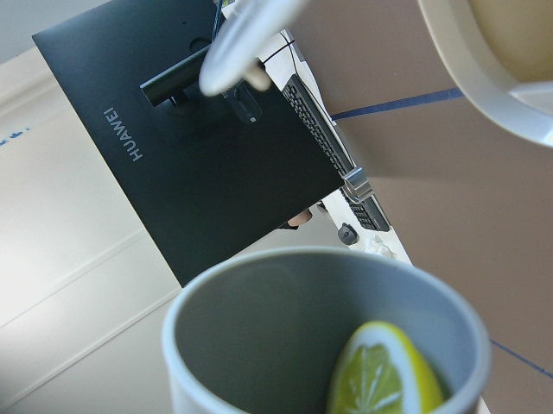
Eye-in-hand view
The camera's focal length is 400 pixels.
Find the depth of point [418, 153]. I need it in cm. About 48.7 cm.
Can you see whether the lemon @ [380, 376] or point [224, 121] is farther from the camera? Point [224, 121].
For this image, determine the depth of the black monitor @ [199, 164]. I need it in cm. About 65.8 cm.
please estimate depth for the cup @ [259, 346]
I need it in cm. About 14.1 cm.
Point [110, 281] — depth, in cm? About 242.2 cm.
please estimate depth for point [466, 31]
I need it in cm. About 15.6 cm.
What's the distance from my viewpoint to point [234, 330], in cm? About 13.7 cm.
